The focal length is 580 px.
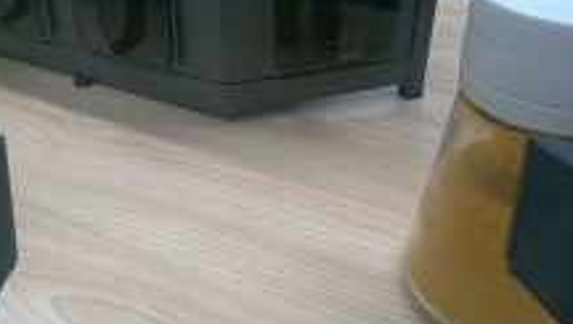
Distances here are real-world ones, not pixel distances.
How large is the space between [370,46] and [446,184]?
158mm

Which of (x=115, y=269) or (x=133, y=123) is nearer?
(x=115, y=269)

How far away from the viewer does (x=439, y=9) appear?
1.739 feet

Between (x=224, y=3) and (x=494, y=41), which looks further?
(x=224, y=3)

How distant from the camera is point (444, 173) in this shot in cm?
21.2

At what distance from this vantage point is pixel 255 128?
0.357 m

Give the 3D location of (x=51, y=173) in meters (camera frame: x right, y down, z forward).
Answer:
(-0.135, 0.007, 0.319)

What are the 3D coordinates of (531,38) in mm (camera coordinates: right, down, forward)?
(65, -34, 164)

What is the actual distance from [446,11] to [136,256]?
1.219 feet

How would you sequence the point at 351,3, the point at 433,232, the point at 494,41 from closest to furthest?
the point at 494,41, the point at 433,232, the point at 351,3

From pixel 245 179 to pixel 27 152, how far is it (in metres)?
0.134

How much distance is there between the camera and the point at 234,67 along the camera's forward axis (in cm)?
33.1

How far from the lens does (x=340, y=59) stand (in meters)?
0.348

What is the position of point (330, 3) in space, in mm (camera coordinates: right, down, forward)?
(23, -86, 316)

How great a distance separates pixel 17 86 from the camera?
1.287 ft

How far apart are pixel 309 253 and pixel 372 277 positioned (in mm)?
30

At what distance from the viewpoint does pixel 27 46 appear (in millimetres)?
400

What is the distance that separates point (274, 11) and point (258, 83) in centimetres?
4.5

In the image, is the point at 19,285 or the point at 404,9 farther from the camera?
the point at 404,9

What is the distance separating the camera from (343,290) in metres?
0.253

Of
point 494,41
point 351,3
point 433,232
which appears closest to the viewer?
point 494,41

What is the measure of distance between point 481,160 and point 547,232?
104 mm

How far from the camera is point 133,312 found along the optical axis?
0.244 meters
